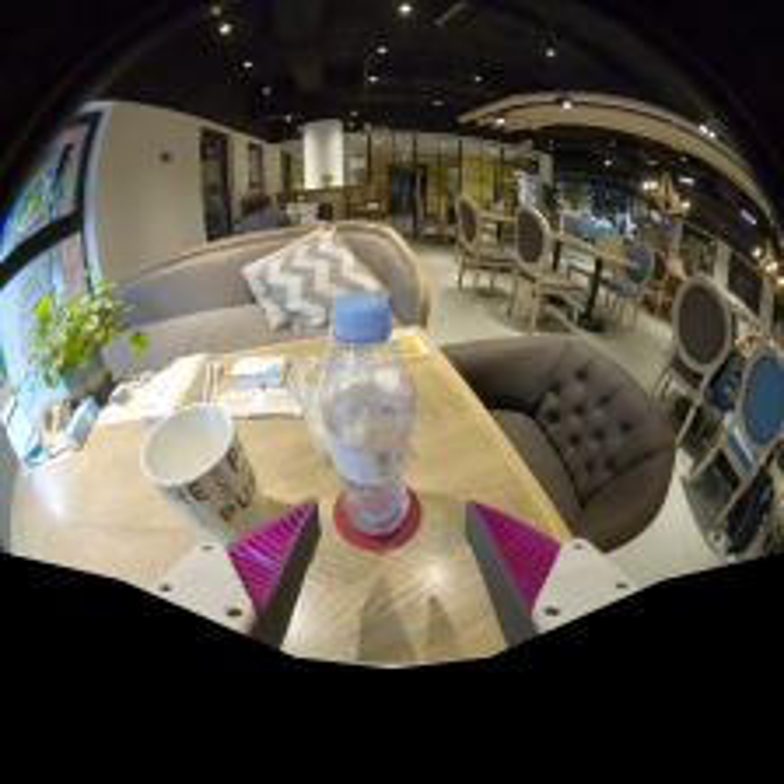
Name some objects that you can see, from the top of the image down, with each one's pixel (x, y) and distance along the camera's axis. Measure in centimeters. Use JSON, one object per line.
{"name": "green potted plant", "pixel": [551, 197], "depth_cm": 455.1}
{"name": "wooden dining chair", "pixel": [425, 222], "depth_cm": 548.5}
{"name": "wooden dining chair", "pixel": [533, 250], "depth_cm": 187.9}
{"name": "wooden dining chair", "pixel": [477, 253], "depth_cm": 249.6}
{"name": "chevron pillow", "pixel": [306, 281], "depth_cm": 109.6}
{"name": "gray sofa", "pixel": [201, 299], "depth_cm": 123.4}
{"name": "chevron pillow", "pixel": [278, 320], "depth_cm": 111.9}
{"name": "plastic bottle", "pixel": [369, 393], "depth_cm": 17.0}
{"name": "brown tufted armchair", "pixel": [596, 442], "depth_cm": 58.6}
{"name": "white paper cup", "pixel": [197, 460], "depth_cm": 23.8}
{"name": "red round coaster", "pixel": [344, 526], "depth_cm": 28.1}

